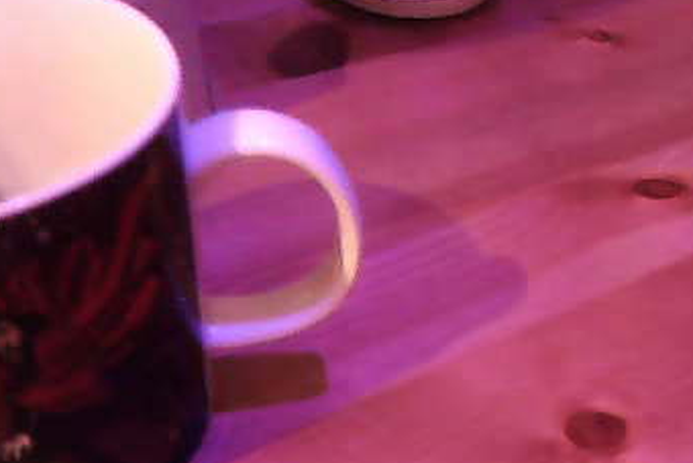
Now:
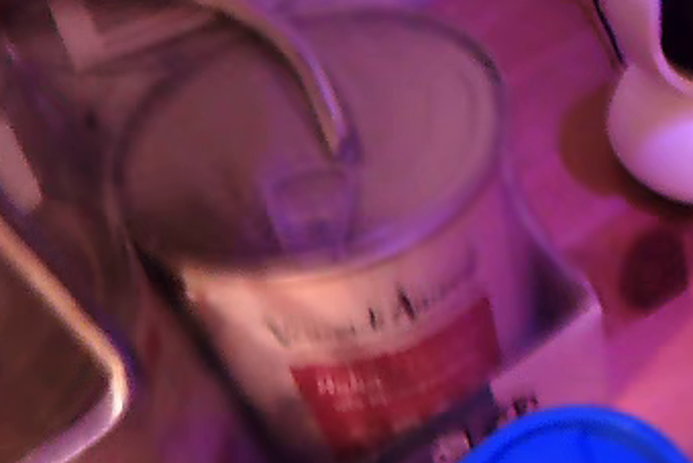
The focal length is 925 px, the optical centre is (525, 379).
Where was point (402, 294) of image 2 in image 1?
out of view
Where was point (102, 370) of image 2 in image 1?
out of view
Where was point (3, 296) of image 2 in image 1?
out of view
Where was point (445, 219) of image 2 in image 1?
out of view
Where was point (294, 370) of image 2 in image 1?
out of view
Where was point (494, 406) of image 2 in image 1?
hidden
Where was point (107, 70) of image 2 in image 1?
out of view
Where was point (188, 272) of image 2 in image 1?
out of view
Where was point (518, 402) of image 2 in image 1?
hidden
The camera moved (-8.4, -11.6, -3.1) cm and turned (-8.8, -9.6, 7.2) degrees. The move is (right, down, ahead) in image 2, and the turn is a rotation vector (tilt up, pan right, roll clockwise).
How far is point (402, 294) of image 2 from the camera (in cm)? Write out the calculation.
In image 1: out of view, so can't triangulate
Estimated depth ≈ 21.7 cm
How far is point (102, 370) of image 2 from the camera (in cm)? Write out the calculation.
In image 1: out of view, so can't triangulate
Estimated depth ≈ 17.7 cm
